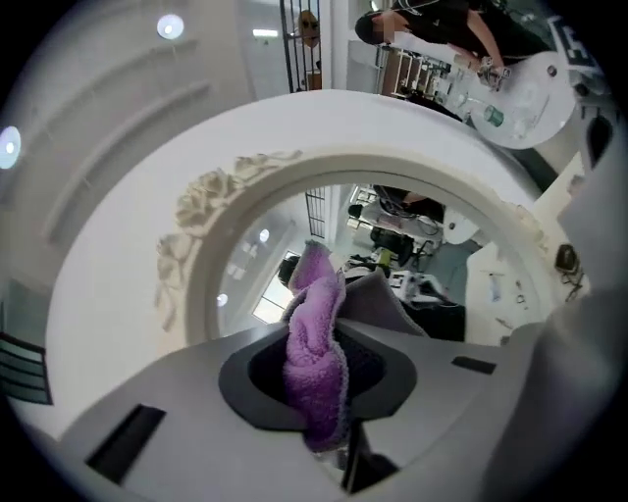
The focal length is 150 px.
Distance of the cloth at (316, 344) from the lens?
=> It's roughly 0.075 m from the lens.
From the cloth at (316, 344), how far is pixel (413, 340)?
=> About 0.052 m, straight-line.
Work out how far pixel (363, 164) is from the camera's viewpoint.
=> Its depth is about 0.232 m.
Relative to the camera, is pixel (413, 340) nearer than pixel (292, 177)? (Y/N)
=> Y
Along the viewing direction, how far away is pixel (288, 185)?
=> Looks like 0.235 m.
